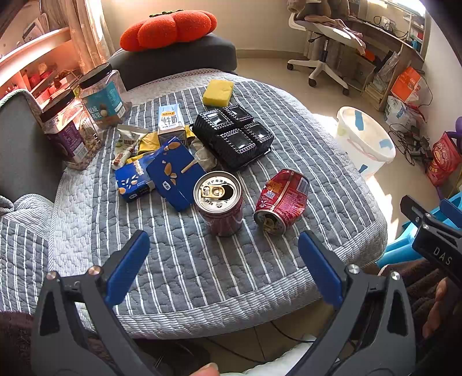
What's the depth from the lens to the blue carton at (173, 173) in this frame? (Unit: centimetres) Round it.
around 25 centimetres
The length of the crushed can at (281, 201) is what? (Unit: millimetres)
around 92 millimetres
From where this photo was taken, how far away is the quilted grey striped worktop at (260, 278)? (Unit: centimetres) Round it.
around 20 centimetres
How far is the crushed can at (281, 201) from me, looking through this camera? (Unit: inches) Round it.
around 9 inches
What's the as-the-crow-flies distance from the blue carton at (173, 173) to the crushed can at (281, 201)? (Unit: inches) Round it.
around 6 inches
